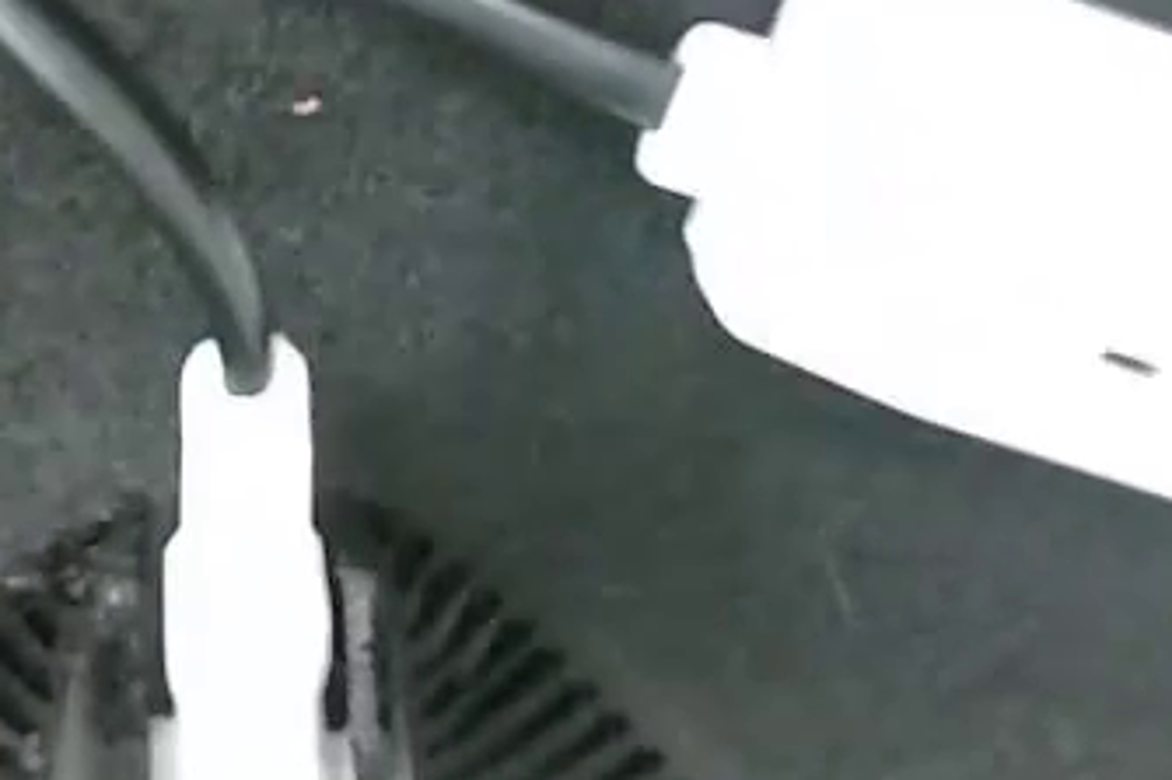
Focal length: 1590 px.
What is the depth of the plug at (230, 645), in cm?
12.0
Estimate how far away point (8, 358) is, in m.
0.13
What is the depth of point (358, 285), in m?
0.13
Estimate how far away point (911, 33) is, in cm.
11.0
